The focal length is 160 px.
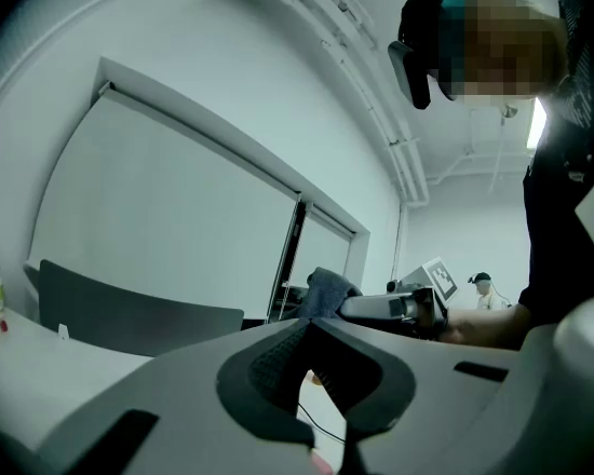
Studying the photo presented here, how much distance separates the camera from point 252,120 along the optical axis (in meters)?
0.700

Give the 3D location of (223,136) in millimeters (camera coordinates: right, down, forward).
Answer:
(-371, -500, 706)

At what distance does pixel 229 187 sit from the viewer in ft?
2.587

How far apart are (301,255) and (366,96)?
1.466 m

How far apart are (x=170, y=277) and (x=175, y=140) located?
612mm

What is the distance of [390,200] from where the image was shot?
6.439ft

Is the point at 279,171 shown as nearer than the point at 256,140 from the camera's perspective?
No

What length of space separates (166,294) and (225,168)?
25.45 inches

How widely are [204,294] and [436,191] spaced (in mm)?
3232

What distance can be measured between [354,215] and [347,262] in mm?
498

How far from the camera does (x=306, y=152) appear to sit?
3.091 feet

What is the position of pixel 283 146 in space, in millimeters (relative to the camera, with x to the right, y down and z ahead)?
(-78, -500, 828)

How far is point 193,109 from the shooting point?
1.800 feet

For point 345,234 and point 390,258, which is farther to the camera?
point 390,258

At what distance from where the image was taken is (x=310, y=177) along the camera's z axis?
0.960 metres

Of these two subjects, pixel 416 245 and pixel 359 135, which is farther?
pixel 416 245

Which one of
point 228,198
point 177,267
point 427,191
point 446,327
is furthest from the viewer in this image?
point 427,191

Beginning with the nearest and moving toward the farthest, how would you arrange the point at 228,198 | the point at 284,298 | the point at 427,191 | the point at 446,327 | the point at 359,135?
the point at 446,327, the point at 228,198, the point at 284,298, the point at 359,135, the point at 427,191

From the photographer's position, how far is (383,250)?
1772 mm

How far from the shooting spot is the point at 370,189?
5.047 ft

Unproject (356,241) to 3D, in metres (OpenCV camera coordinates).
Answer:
(0.592, 0.037, 1.548)

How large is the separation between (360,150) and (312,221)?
0.907 meters

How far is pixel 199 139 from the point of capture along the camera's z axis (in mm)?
671
